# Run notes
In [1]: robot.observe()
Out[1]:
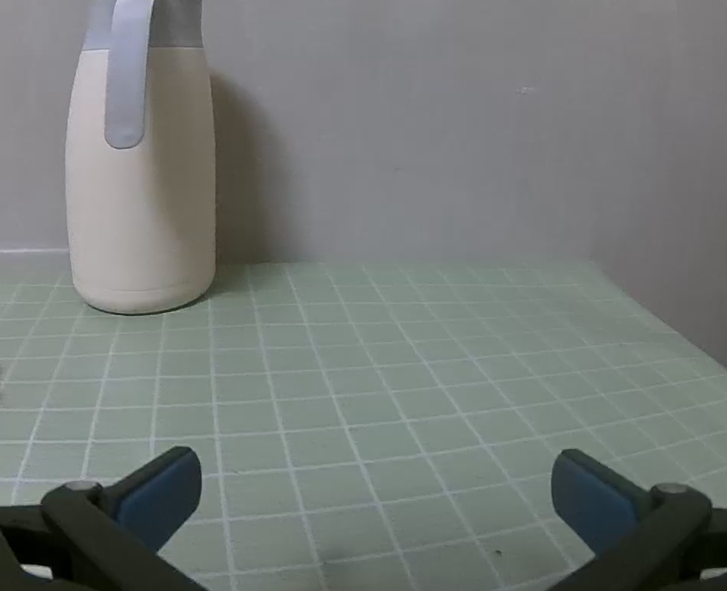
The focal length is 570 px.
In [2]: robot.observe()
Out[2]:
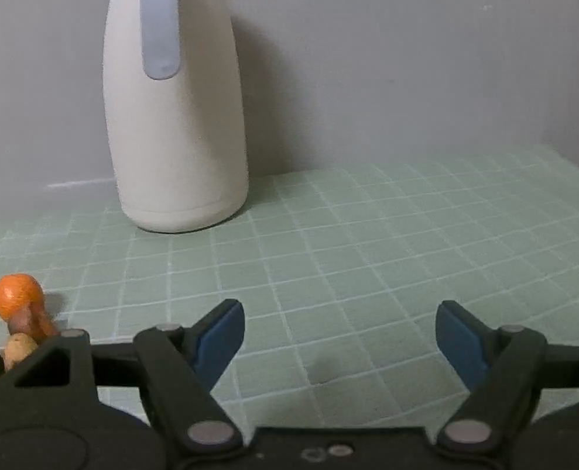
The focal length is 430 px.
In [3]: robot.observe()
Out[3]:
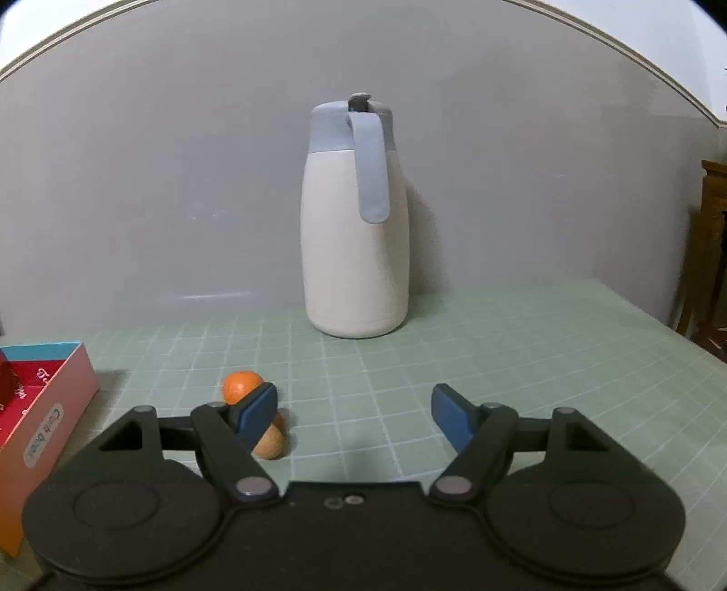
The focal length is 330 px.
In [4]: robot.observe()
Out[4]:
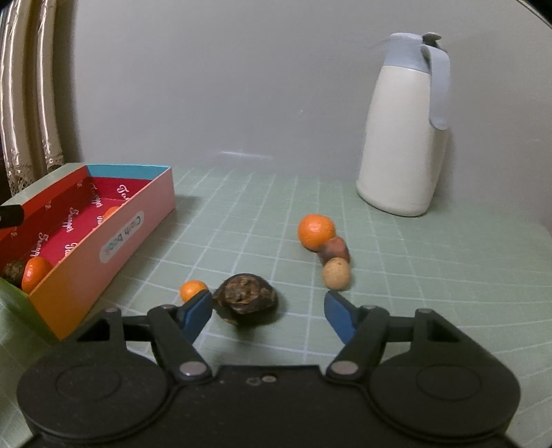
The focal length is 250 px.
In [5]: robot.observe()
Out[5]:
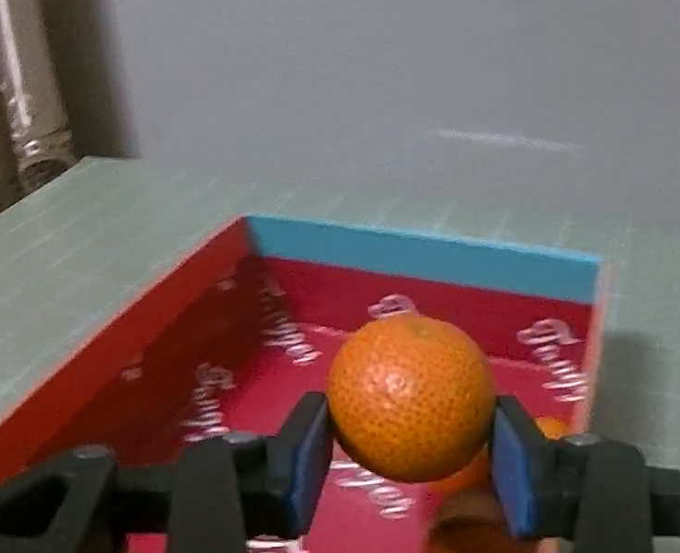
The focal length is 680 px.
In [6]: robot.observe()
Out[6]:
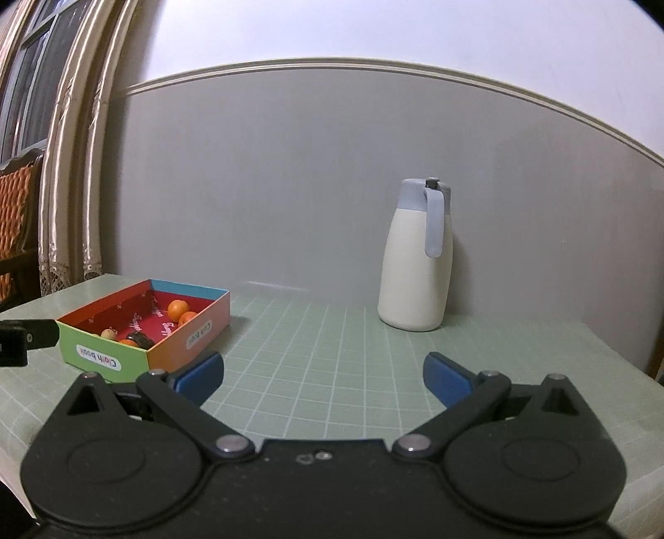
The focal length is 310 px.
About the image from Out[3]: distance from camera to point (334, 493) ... 5.5 cm
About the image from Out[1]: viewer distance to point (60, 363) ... 35.2 cm
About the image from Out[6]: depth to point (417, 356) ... 42.8 cm
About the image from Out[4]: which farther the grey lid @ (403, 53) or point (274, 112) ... point (274, 112)
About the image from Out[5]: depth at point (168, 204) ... 47.4 cm
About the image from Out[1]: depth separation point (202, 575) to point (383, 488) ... 6.5 cm
